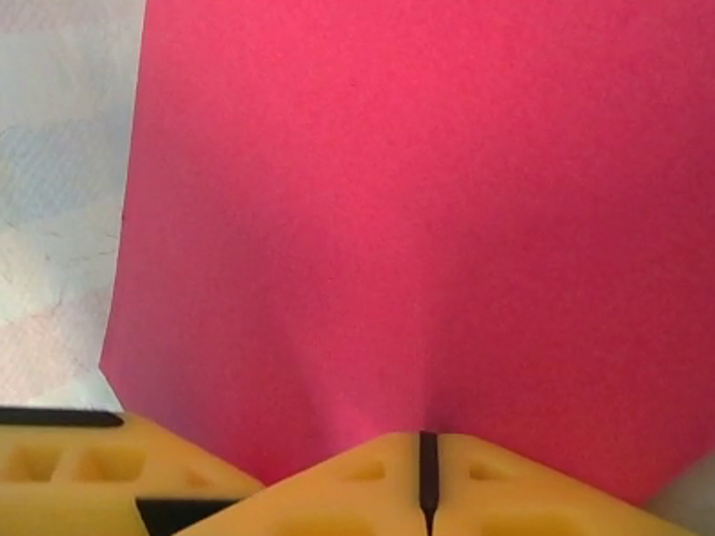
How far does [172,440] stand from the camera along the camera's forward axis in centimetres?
12.7

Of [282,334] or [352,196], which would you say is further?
[282,334]

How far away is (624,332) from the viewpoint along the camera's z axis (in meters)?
0.07

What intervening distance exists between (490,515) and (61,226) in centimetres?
13.0

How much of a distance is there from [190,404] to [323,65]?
0.288 feet

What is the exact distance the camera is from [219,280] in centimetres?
12.2

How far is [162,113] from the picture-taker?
116 mm

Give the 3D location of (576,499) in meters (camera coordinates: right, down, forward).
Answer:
(0.022, 0.023, 0.072)

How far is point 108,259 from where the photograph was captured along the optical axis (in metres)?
0.15

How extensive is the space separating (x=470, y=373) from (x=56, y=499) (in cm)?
6.7

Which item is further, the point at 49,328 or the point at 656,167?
the point at 49,328

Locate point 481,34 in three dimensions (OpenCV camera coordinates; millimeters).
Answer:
(12, -23, 67)

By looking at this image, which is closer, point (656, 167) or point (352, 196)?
point (656, 167)

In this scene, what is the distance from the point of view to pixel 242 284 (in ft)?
0.38

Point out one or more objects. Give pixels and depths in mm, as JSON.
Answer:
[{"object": "sheet", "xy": [536, 97], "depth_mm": 65}]

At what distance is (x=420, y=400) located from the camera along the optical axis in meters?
0.09

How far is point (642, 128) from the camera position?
0.191ft

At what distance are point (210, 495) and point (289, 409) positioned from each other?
0.058 feet
